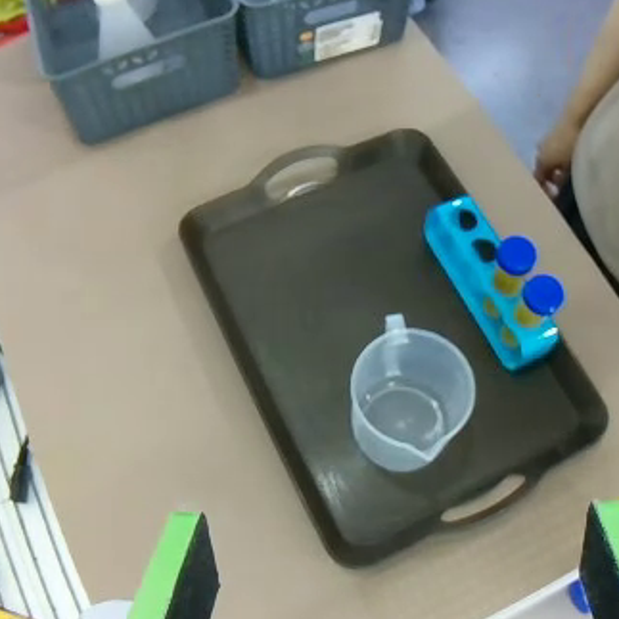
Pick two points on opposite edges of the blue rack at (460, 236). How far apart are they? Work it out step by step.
Physical size ≈ 17.4 cm
Edge pixels: (442, 205), (538, 359)
Size in the image = √((538 - 442)² + (359 - 205)²) = 181 px
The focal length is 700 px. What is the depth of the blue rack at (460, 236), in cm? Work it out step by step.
Depth = focal length · physical size / size in the image = 700 · 17.4 / 181 = 67.3 cm
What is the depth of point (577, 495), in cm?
61.6
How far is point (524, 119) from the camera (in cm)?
194.7
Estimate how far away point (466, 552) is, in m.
0.589
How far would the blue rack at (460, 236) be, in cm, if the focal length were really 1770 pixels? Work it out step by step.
Depth = focal length · physical size / size in the image = 1770 · 17.4 / 181 = 170.2 cm
